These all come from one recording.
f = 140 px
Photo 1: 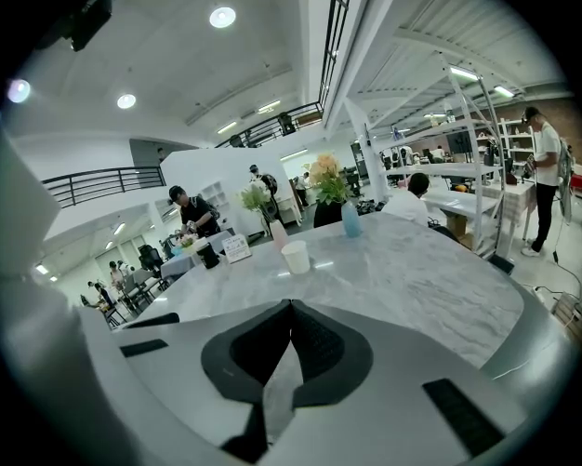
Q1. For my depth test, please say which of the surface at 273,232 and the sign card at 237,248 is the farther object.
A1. The sign card at 237,248 is deeper.

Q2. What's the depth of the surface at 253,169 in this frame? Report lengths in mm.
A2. It's 3009 mm away.

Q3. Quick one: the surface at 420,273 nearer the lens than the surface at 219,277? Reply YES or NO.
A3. YES

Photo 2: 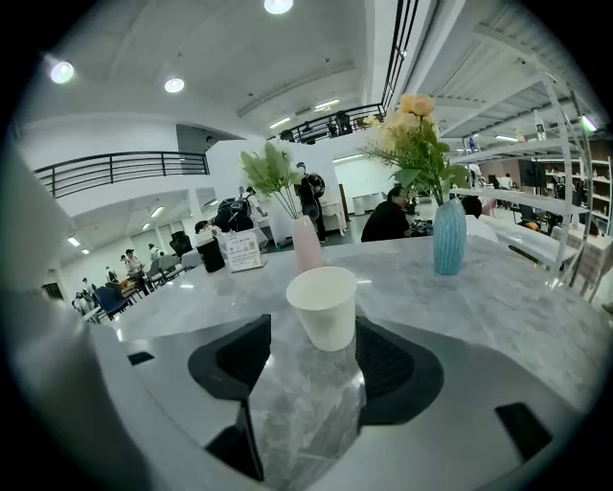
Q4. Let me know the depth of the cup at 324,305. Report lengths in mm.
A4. Its depth is about 114 mm.

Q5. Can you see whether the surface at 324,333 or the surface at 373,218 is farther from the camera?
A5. The surface at 373,218 is the more distant one.

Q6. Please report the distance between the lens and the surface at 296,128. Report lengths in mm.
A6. It's roughly 4210 mm from the lens.

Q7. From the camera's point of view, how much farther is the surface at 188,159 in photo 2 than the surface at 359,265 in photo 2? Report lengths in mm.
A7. My estimate is 2950 mm.

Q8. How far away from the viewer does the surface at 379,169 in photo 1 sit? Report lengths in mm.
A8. 2332 mm from the camera.

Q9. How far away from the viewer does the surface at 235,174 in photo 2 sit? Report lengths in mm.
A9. It's 3587 mm away.

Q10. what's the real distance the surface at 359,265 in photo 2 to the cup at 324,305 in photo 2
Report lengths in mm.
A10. Straight line: 216 mm.

